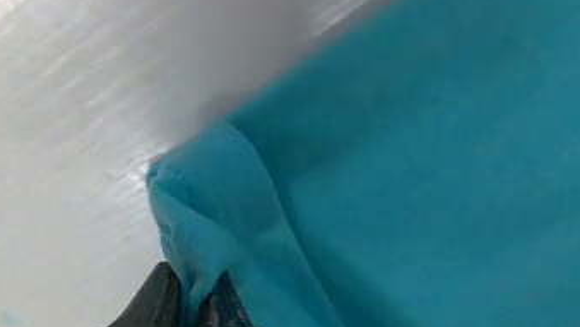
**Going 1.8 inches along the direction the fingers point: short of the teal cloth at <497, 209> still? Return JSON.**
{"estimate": false}

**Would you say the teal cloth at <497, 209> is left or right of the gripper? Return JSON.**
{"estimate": "right"}

